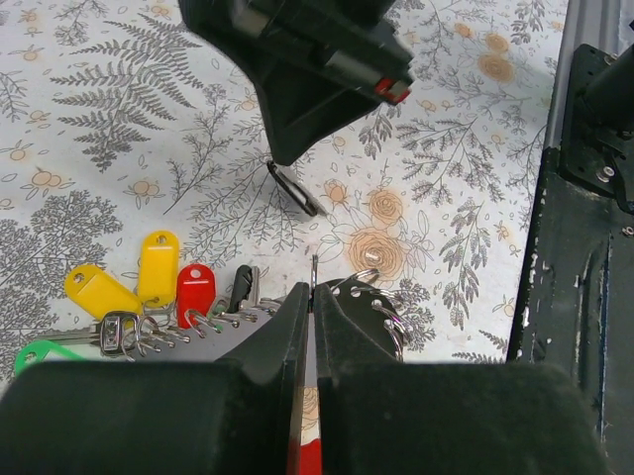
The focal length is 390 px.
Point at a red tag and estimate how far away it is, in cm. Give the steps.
Position in the image: (196, 279)
Edge pixels: (177, 295), (215, 295)
Span in pixels = 215 − 177 = 38 px
Real span ≈ 2.1 cm
Depth = focal length × real span / span in pixels = 390 × 2.1 / 38 = 21.6 cm
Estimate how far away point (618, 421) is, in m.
0.248
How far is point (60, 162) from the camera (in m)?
0.248
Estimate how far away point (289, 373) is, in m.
0.069
